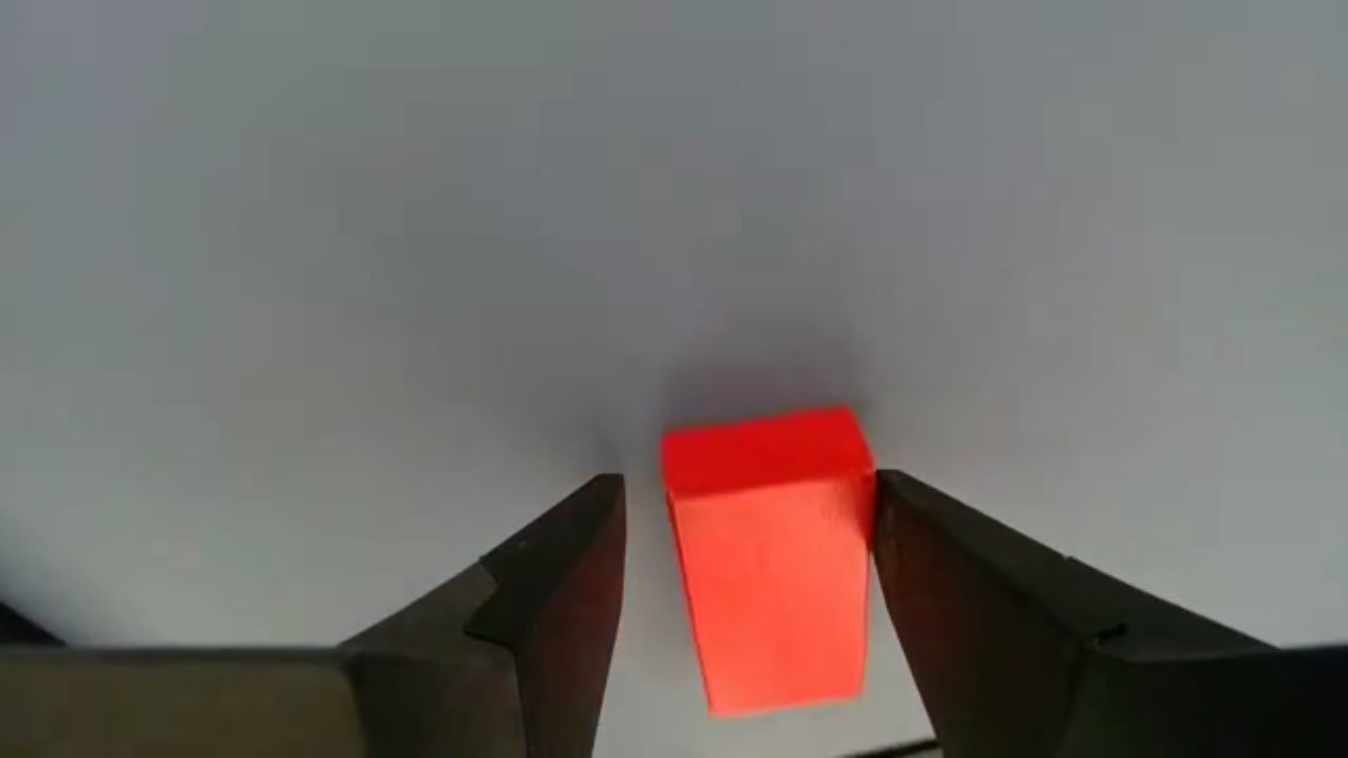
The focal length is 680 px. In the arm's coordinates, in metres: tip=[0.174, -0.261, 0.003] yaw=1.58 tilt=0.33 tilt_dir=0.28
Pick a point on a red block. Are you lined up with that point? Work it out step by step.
Red block: pixel (767, 559)
Where the gripper would land: (742, 504)
Gap right in the image ≈ 0.003 m
Gap up in the image ≈ -0.004 m
Image right, in the arm's axes = (cos(yaw), sin(yaw)) = (cos(1.58), sin(1.58)) = (-0.009, 1.000)
Image up, in the arm's axes = (-sin(yaw), cos(yaw)) = (-1.000, -0.009)
Move = gap right × image right + gap up × image up = 0.003 × (-0.009, 1.000) + (-0.004) × (-1.000, -0.009) = (0.004, 0.003) m
New position = tip + move = (0.174, -0.261) + (0.004, 0.003) = (0.178, -0.258) m
Length of the move = √(0.004² + 0.003²) = 0.005 m
Lined up (within 0.02 m)? 0.005 < 0.02, so yes
